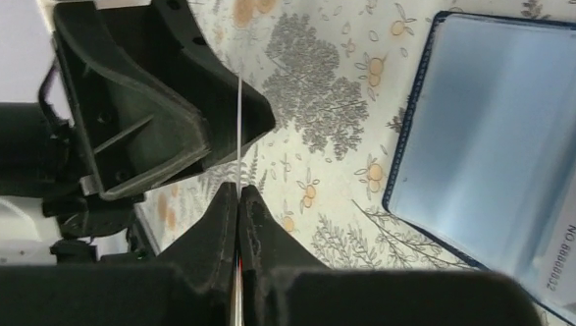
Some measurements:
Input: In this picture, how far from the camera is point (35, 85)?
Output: 26.8 inches.
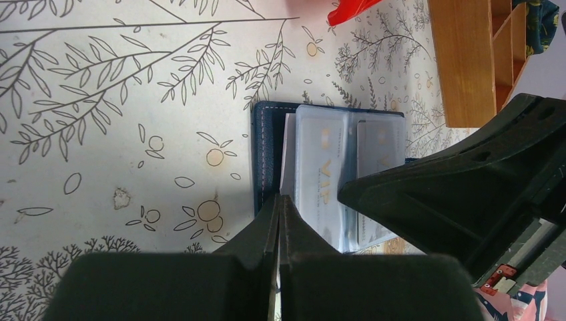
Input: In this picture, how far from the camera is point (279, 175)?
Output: 5.9 inches.
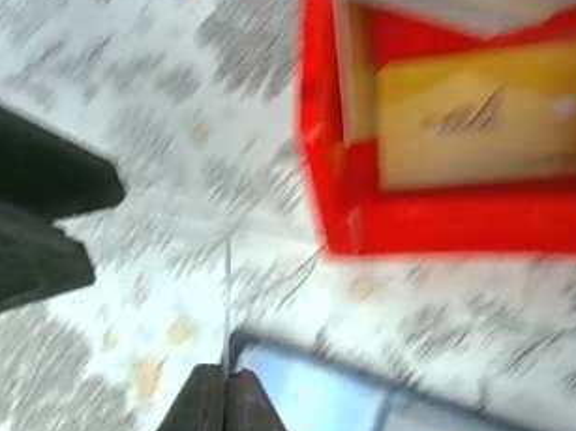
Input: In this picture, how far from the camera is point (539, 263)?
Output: 13.5 inches.
